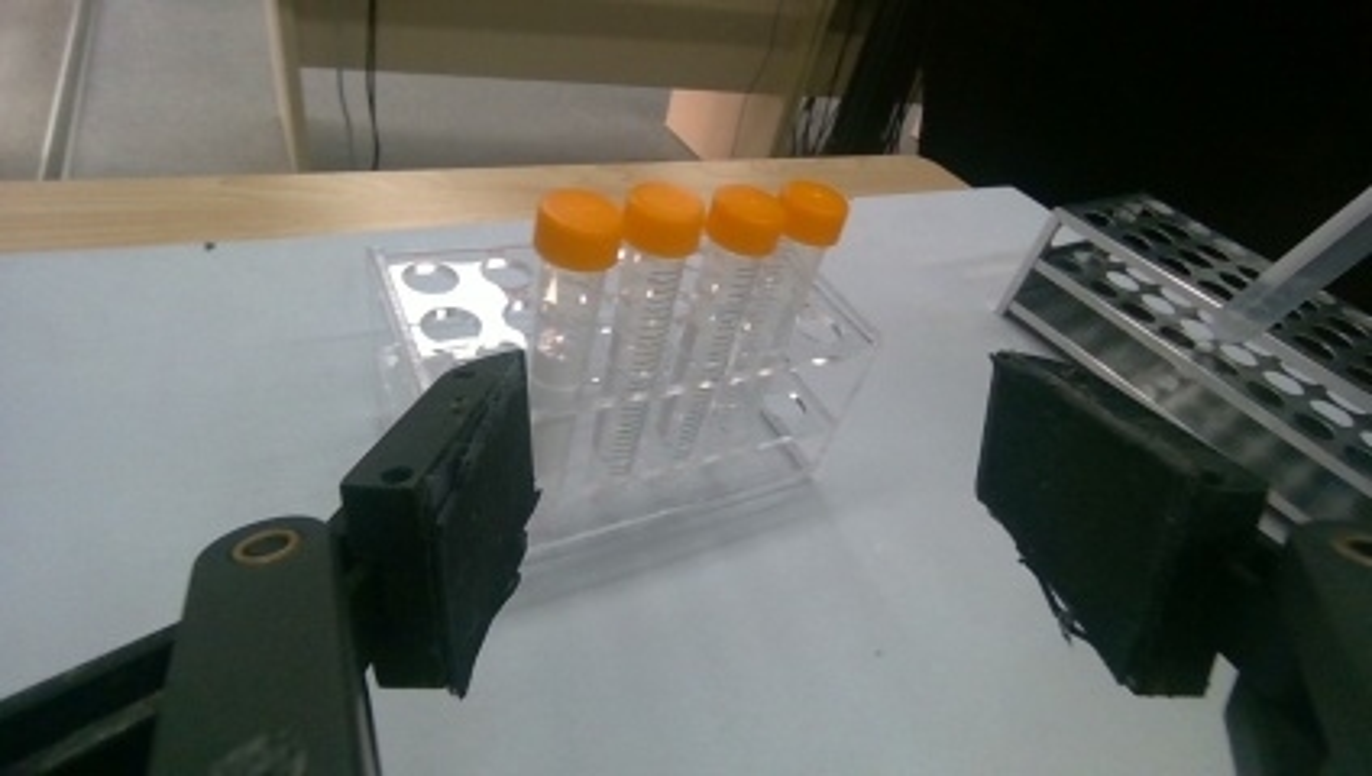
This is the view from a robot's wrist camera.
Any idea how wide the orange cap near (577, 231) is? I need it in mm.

19 mm

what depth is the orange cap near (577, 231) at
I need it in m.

0.160 m

